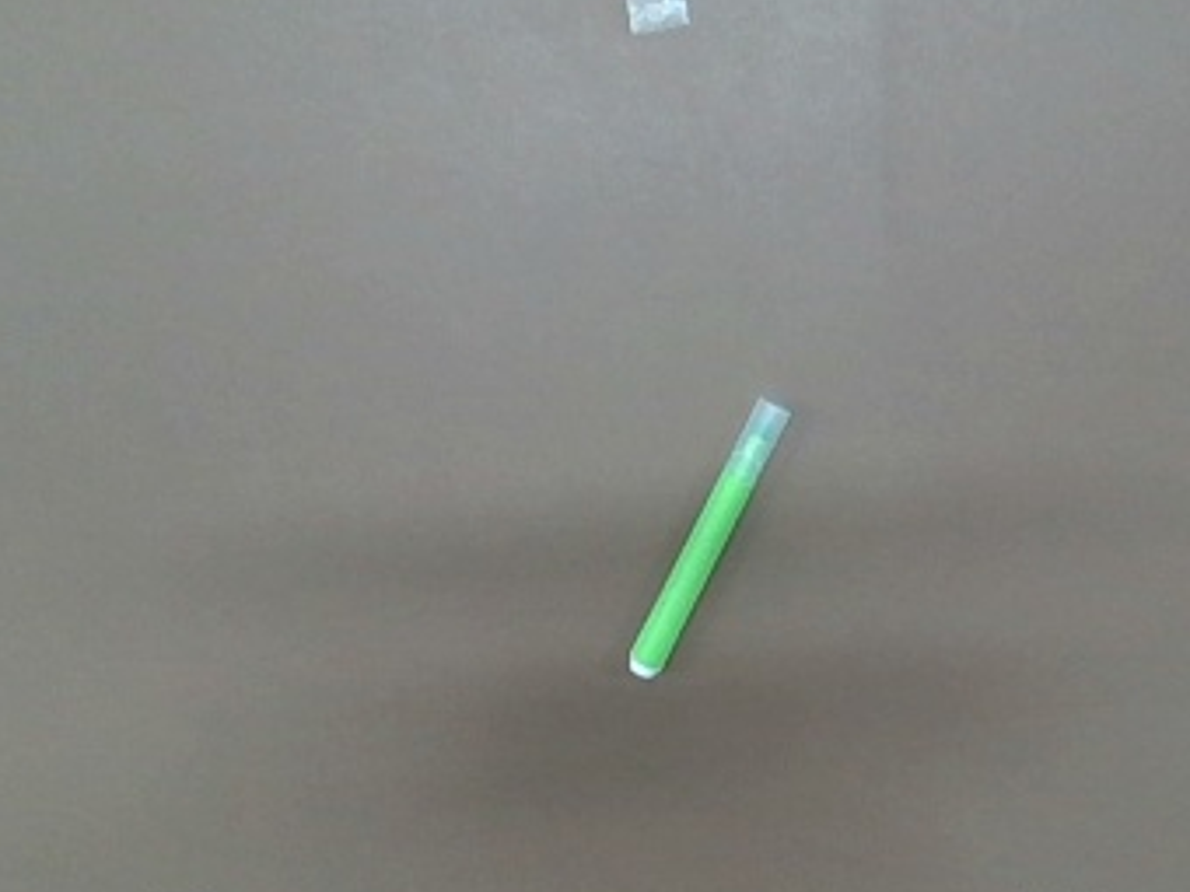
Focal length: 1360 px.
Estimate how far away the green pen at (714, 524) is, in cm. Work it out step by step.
True span: about 13.2 cm
Edge pixels: (638, 676), (776, 405)
Apparent span = sqrt((776 - 638)^2 + (676 - 405)^2) = 304 px
Depth = focal length * true span / apparent span = 1360 * 13.2 / 304 = 59.1 cm
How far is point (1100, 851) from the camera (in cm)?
60.8
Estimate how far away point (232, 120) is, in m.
0.562
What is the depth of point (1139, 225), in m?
0.567
